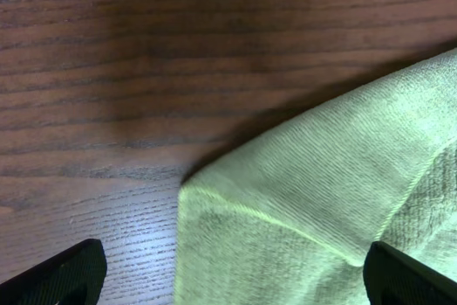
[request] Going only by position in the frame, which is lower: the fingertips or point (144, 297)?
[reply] point (144, 297)
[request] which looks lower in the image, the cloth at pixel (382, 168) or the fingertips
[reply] the fingertips
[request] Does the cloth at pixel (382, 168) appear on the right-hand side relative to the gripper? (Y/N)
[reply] Y
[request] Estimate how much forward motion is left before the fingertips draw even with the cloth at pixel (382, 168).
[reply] 93 mm
